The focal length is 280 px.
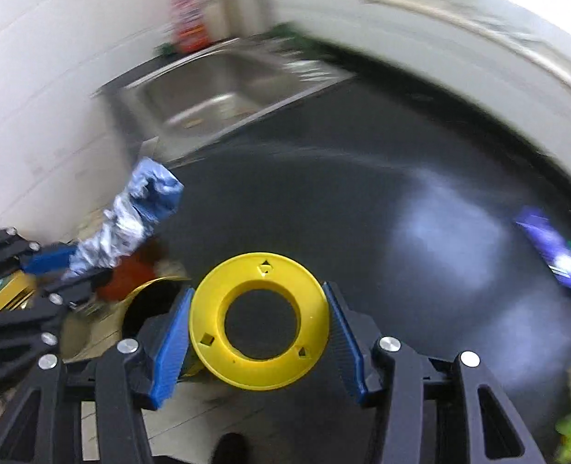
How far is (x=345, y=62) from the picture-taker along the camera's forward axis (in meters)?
0.555

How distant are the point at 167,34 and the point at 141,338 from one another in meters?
1.050

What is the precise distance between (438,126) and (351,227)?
27.1 centimetres

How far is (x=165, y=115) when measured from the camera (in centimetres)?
74.4

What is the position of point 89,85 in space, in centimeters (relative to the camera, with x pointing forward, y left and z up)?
(69.4, 66.0, 50.2)

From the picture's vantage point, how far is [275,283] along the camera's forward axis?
0.114 m

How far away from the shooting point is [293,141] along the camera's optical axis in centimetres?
40.7

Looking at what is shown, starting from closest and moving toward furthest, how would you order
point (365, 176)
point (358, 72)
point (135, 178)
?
point (135, 178), point (365, 176), point (358, 72)

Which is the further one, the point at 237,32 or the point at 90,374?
the point at 237,32

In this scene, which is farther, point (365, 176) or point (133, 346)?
point (365, 176)

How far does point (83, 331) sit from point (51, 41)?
116.5cm

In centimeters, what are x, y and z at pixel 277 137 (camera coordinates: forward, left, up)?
(41.6, 1.1, 14.5)

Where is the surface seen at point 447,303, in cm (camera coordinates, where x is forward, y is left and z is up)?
(25.2, -17.0, -7.5)

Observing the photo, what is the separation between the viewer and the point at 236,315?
26.9 centimetres

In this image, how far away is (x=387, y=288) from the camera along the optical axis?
0.271 metres

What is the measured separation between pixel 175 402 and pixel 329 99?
106.2 cm

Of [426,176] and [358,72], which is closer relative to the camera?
[426,176]

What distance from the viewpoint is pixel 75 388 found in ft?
0.179

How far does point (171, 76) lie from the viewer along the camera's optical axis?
67.7 centimetres

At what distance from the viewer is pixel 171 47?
2.471 ft

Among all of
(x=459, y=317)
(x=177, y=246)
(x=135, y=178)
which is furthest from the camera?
(x=177, y=246)

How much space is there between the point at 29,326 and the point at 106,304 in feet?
3.826

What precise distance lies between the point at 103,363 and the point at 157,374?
0.016 metres
